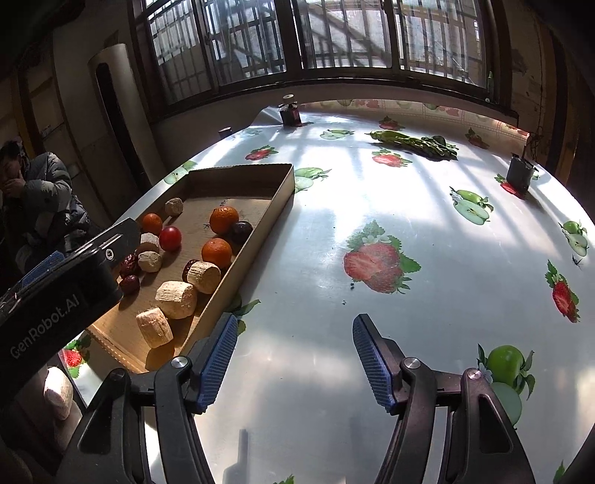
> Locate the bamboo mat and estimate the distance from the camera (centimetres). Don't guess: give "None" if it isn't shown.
None
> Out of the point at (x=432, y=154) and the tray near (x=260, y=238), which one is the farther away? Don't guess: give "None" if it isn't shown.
point at (x=432, y=154)
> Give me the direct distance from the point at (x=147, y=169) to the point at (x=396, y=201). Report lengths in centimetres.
191.4
